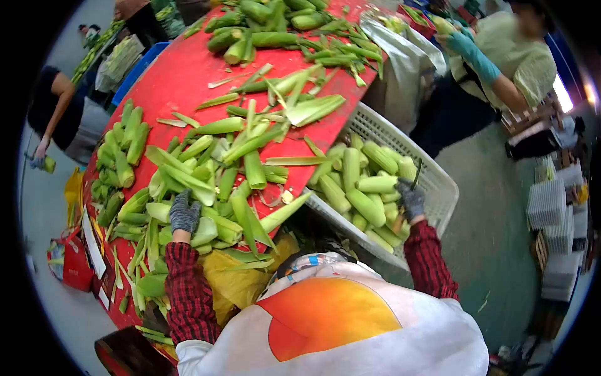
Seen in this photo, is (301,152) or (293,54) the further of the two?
(293,54)

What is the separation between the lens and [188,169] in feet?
1.593

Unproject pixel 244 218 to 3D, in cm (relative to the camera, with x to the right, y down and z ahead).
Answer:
(-16.7, 7.6, 46.1)

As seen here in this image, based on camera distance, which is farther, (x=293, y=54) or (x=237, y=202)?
(x=293, y=54)

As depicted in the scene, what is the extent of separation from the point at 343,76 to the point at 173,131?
67.5cm

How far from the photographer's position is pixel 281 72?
0.637m

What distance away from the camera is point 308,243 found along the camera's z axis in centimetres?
123.8

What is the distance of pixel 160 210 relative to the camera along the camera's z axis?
0.501 metres

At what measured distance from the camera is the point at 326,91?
612mm

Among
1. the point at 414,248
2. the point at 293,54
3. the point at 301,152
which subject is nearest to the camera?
the point at 414,248

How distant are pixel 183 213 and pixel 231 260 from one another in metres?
0.182

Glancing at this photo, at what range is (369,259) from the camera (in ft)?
4.328

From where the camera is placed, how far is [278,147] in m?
0.567

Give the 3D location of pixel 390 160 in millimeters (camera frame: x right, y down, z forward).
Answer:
(328, -112, 744)

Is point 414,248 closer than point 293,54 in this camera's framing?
Yes

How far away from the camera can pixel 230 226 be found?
426mm

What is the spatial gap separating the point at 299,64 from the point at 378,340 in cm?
81.1

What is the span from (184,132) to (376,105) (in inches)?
40.64

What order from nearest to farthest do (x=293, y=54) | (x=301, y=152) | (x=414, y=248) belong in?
(x=414, y=248) → (x=301, y=152) → (x=293, y=54)

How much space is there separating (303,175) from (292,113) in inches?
7.79

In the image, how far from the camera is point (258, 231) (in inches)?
18.84

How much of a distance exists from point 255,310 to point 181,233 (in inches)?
10.42

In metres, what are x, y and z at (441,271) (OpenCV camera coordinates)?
(0.285, 0.183, 0.321)
